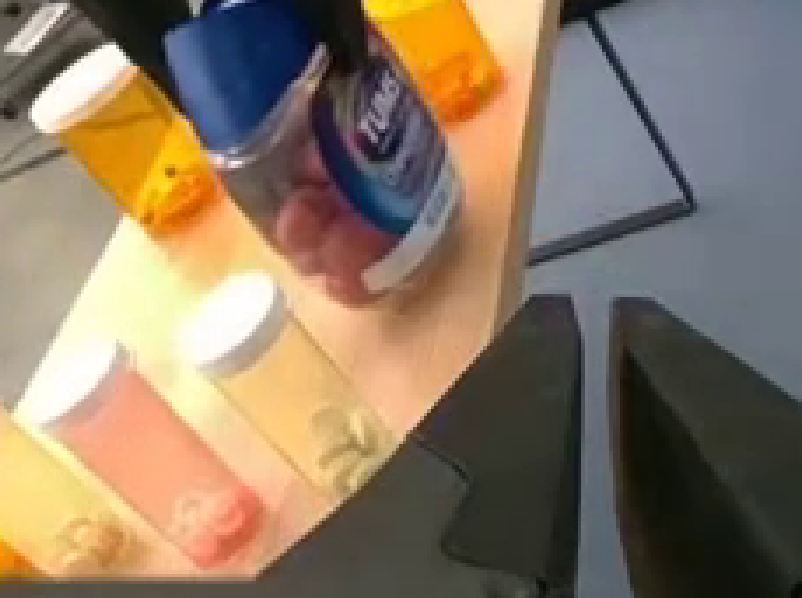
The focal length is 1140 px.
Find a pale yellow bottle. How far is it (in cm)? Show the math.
Pixel: (250, 347)
Edges: (252, 422), (319, 355)
Size in the image = √((319 − 252)² + (422 − 355)²) = 95 px
Actual size ≈ 2.1 cm
Depth = focal length × actual size / size in the image = 1140 × 2.1 / 95 = 25.2 cm
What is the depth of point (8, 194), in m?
3.56
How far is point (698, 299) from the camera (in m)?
0.49
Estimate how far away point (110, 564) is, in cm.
30.1
